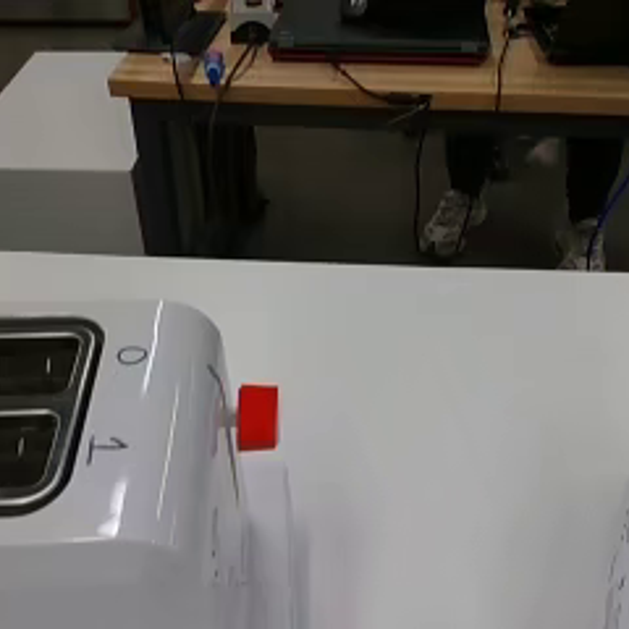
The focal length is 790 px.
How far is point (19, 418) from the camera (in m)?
0.326
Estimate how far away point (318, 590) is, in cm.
48.5
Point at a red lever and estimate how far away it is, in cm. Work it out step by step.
Location: (258, 418)
Endpoints: (256, 386), (256, 449)
Apparent span = 449 − 386 = 63 px
Physical span ≈ 2.6 cm
Depth = focal length × physical span / apparent span = 790 × 2.6 / 63 = 32.6 cm
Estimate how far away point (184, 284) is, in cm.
72.8
